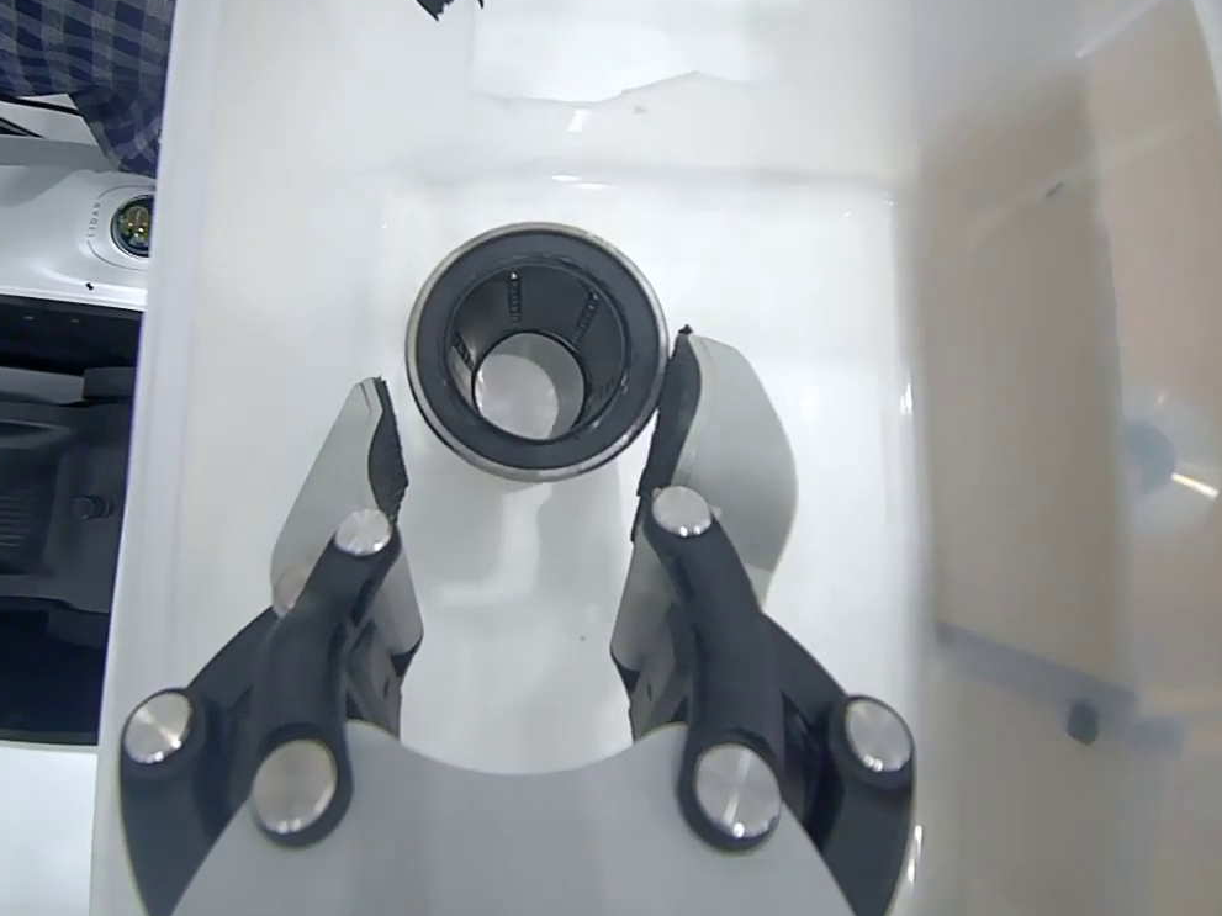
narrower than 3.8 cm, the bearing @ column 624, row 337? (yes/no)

No.

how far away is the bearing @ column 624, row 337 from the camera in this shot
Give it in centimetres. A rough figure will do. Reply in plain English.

I'd estimate 11 cm.

